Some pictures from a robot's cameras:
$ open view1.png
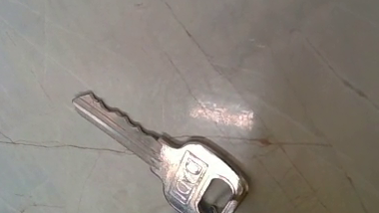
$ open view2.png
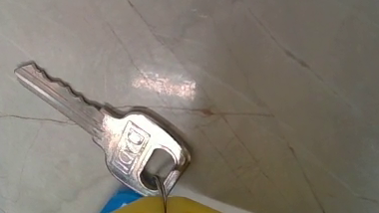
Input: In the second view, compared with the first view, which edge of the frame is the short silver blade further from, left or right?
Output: Right
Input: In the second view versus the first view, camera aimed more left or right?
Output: Right
